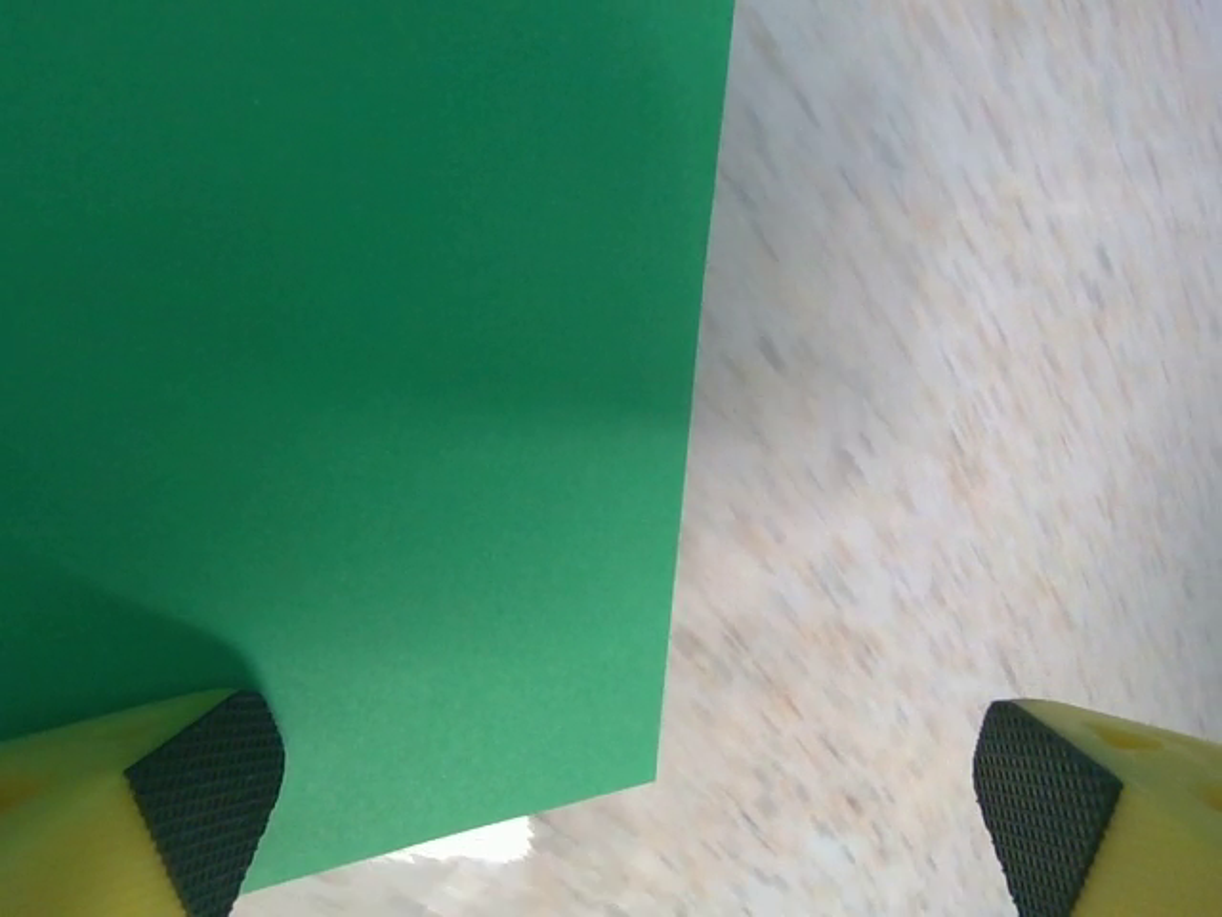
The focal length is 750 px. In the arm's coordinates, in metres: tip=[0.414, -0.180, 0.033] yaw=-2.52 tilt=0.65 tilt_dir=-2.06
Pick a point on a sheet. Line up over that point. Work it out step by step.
Sheet: at (344, 381)
Spot straight below the gripper: (534, 657)
Offset right in the image ≈ -0.025 m
Offset up in the image ≈ 0.044 m
Image right, in the arm's axes = (cos(yaw), sin(yaw)) = (cos(-2.52), sin(-2.52)) = (-0.813, -0.582)
Image up, in the arm's axes = (-sin(yaw), cos(yaw)) = (0.582, -0.813)
Move = offset right × image right + offset up × image up = -0.025 × (-0.813, -0.582) + 0.044 × (0.582, -0.813) = (0.046, -0.021) m
New position = tip + move = (0.414, -0.180) + (0.046, -0.021) = (0.460, -0.201) m
Distance to move = √(0.046² + (-0.021)²) = 0.051 m
Already lined up (within 0.02 m)? 0.051 ≥ 0.02, so no
